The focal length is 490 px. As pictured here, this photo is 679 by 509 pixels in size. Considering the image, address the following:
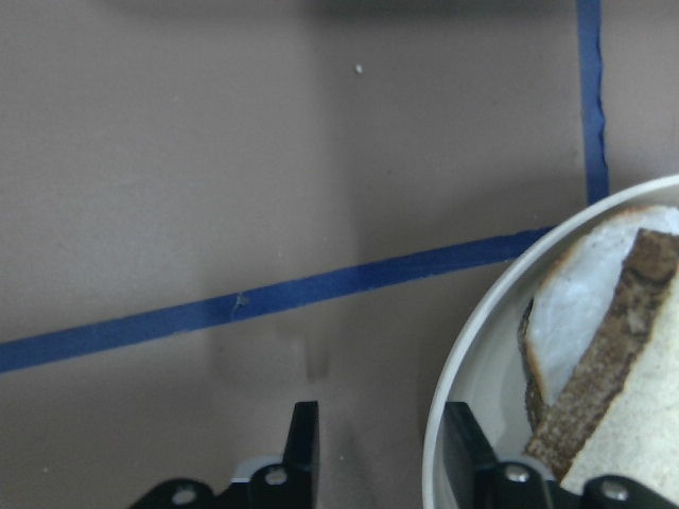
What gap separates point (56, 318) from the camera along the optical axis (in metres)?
0.162

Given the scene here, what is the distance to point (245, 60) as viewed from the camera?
0.159 metres

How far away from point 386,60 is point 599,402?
12.9cm

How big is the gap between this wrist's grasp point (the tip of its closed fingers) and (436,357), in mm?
45

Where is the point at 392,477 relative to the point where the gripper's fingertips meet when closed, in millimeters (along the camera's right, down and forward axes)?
(8, 32, 39)

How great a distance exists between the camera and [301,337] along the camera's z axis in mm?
181

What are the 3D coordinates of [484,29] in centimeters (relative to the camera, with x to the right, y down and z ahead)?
(5.0, -8.0, 17.3)

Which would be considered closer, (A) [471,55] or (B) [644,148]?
(A) [471,55]

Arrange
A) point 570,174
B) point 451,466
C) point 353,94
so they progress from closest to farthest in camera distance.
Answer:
point 451,466 → point 353,94 → point 570,174

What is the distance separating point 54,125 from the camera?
152 millimetres

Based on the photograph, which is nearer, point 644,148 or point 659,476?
point 659,476

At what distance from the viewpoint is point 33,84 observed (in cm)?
14.8

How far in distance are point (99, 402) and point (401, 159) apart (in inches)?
5.34

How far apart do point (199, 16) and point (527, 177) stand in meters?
0.128

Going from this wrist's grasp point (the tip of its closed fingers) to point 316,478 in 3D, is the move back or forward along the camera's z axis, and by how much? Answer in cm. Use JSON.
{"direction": "back", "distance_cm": 2.1}

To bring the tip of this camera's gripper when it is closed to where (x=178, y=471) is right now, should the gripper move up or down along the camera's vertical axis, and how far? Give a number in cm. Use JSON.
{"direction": "down", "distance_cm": 2.2}

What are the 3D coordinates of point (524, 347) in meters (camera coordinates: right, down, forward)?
(0.067, 0.033, 0.180)

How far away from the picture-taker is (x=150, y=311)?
6.61 inches

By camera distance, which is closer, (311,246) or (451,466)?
(451,466)

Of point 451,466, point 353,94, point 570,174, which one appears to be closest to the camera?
point 451,466

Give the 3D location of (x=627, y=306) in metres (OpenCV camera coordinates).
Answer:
(0.084, 0.015, 0.146)

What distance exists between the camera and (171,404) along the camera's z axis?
6.91 inches

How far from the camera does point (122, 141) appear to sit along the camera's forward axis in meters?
0.156

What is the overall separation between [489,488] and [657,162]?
156mm

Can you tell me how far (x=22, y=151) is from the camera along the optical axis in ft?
0.496

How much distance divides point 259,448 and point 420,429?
0.210 feet

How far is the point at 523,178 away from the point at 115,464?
0.183 metres
